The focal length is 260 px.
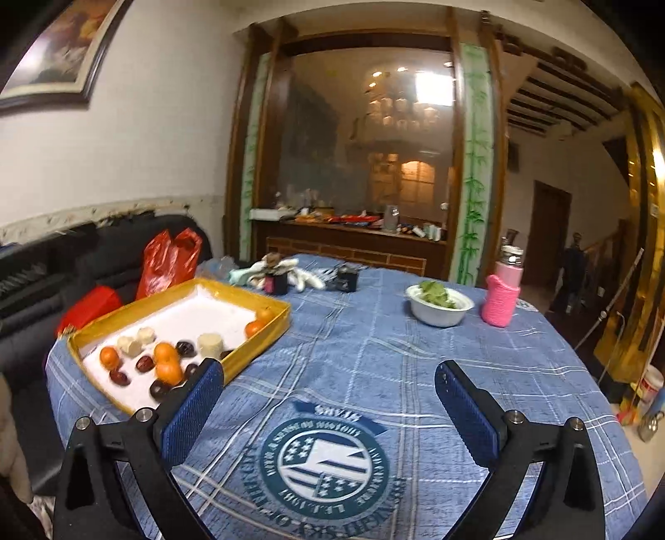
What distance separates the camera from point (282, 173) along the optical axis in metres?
1.644

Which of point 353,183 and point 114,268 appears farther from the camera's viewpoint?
point 353,183

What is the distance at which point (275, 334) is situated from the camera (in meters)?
0.386

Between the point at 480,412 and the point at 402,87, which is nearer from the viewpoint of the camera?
the point at 480,412

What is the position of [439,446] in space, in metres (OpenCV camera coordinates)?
(0.116, 0.167, 0.211)

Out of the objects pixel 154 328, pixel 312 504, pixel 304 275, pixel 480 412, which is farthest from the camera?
pixel 304 275

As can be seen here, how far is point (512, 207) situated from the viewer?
348.0 centimetres

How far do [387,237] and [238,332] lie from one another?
3.607ft

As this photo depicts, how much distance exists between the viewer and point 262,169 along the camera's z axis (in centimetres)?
153.2

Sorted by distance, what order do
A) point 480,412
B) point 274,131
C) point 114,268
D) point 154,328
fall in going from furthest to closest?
1. point 274,131
2. point 114,268
3. point 154,328
4. point 480,412

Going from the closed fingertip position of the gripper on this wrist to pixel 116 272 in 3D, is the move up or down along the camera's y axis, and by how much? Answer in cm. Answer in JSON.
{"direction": "up", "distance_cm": 10.5}

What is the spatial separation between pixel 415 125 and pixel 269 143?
95.0cm

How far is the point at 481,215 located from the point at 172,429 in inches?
62.82

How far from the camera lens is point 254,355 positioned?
1.096 ft

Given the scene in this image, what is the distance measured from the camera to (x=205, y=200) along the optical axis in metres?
1.694

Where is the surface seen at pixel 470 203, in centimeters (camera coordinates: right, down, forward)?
(82.5, -48.4, 126.4)

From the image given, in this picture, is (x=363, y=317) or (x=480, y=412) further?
(x=363, y=317)

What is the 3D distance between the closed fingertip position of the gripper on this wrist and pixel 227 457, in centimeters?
15.2

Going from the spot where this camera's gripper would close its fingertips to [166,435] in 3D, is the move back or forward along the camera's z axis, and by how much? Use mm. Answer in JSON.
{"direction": "back", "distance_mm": 75}

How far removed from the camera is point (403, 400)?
0.285 metres

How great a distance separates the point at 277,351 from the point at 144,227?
1.273 metres

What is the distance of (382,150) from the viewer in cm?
136.2

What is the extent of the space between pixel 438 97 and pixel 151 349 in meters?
1.767

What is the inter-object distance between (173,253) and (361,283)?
772 millimetres

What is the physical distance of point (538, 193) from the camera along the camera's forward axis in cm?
318.2

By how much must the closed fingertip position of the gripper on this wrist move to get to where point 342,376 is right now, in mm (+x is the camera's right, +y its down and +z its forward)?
(17, 83, 195)

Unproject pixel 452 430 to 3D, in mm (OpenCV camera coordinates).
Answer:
(139, 162, 229)
